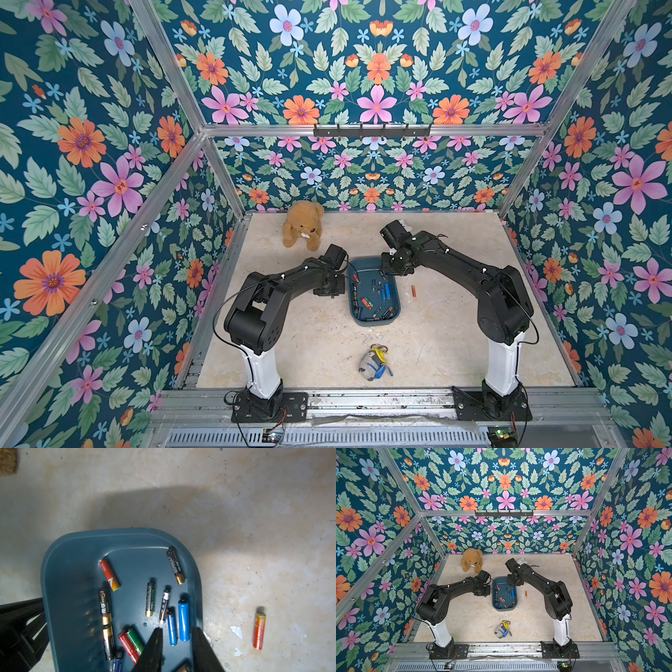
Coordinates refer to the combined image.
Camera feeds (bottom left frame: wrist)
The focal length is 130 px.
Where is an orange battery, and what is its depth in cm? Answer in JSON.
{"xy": [259, 630], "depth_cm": 15.7}
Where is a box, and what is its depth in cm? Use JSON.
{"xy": [66, 560], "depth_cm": 14.1}
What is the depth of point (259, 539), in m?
0.154
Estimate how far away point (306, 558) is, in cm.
14.8
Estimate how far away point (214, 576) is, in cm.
16.7
